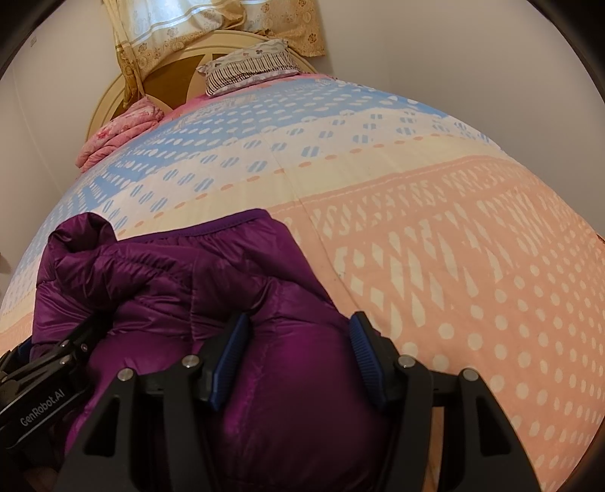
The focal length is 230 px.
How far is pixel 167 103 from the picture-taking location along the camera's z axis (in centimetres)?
113.4

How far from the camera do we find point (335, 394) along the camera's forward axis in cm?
7.5

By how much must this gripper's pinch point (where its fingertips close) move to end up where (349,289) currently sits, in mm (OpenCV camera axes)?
(31, -19, 5)

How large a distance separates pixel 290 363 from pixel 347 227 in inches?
4.41

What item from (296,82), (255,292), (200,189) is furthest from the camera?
(296,82)

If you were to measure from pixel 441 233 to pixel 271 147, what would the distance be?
0.821ft

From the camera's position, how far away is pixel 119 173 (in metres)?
0.45

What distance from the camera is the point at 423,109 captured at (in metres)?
0.36

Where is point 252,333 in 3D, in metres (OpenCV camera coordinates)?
(-0.021, 0.035, 0.106)

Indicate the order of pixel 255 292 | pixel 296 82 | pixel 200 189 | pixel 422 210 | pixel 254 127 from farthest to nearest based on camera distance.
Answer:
pixel 296 82 > pixel 254 127 > pixel 200 189 > pixel 422 210 > pixel 255 292

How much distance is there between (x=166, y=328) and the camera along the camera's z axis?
0.10 meters

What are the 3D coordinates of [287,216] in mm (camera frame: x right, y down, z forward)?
(-7, -36, 193)

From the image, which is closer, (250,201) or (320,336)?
(320,336)

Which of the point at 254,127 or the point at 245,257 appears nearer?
the point at 245,257

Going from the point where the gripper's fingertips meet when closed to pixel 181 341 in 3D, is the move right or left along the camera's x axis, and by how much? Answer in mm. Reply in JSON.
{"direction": "left", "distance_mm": 58}

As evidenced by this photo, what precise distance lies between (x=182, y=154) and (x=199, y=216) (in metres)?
0.25

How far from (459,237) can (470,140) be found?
248 millimetres

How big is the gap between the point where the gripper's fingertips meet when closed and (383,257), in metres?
0.07

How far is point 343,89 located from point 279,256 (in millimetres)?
633

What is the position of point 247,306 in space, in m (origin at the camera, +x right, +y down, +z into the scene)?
(-0.024, 0.023, 0.113)

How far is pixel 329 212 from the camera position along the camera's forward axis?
0.19 m

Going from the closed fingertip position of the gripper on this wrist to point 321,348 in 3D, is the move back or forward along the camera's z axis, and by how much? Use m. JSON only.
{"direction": "back", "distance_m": 0.033}

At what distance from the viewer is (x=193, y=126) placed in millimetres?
522

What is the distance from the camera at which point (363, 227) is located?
167mm

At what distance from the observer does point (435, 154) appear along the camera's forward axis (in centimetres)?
21.7

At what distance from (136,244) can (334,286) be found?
0.12 meters

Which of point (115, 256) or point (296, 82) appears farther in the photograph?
point (296, 82)
